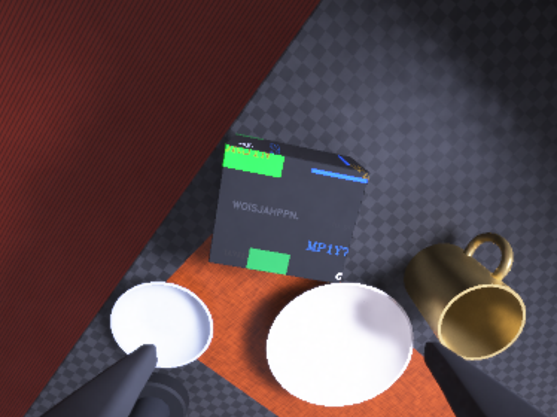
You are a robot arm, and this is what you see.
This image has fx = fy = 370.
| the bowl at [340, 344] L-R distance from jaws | 6 cm right |
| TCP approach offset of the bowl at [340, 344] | 32 cm |
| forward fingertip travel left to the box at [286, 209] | 22 cm |
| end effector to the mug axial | 29 cm |
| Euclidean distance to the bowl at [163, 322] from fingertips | 39 cm |
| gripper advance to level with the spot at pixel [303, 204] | 23 cm |
